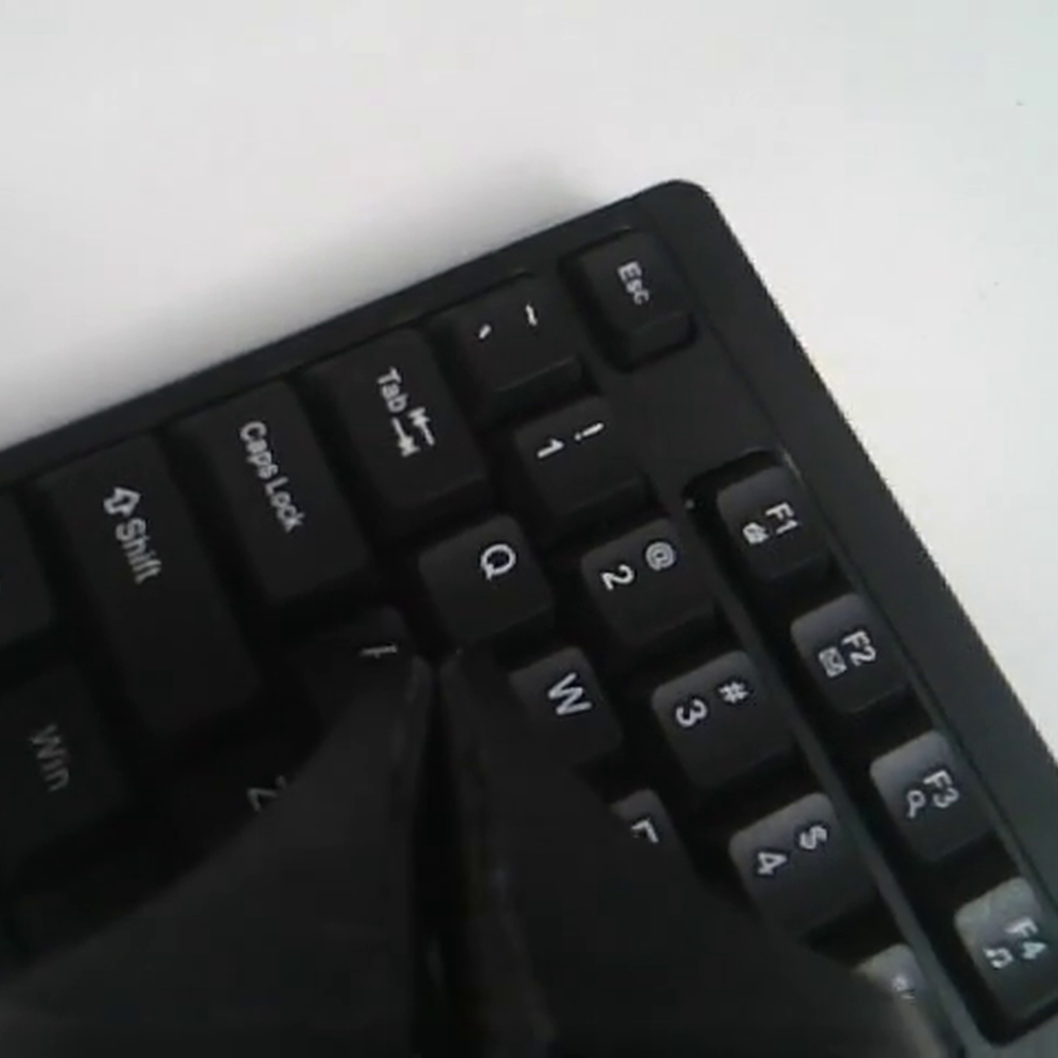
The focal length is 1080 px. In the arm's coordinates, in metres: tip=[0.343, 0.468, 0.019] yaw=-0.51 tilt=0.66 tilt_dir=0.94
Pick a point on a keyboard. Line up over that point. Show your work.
Keyboard: at (569, 457)
Going straight down, the gripper lands at: (405, 798)
Offset right in the image ≈ 0.019 m
Offset up in the image ≈ 0.044 m
Image right, in the arm's axes = (cos(yaw), sin(yaw)) = (cos(-0.51), sin(-0.51)) = (0.873, -0.488)
Image up, in the arm's axes = (-sin(yaw), cos(yaw)) = (0.488, 0.873)
Move = offset right × image right + offset up × image up = 0.019 × (0.873, -0.488) + 0.044 × (0.488, 0.873) = (0.038, 0.029) m
Target = tip + move = (0.343, 0.468) + (0.038, 0.029) = (0.381, 0.497) m
Length of the move = √(0.038² + 0.029²) = 0.048 m
Lined up before moving (within 0.02 m)? 0.048 ≥ 0.02, so no
